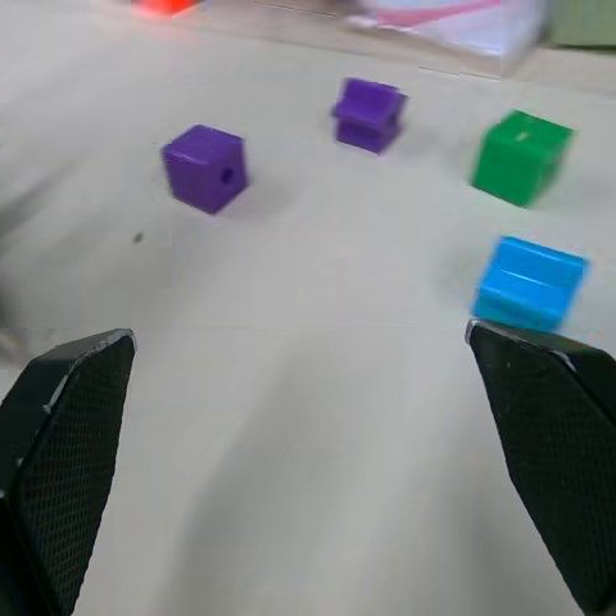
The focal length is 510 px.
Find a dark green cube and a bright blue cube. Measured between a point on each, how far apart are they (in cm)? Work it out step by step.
Dark green cube: pixel (520, 155), depth ≈ 21.3 cm
Bright blue cube: pixel (530, 282), depth ≈ 16.7 cm
Difference in the image plane ≈ 6.0 cm
Depth difference = 21.3 - 16.7 = 4.6 cm
Distance = √(difference in the image plane² + depth difference²) = √(6.0² + 4.6²) = 7.6 cm
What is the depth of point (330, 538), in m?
0.139
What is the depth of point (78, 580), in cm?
7.1
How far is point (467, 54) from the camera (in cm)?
32.5
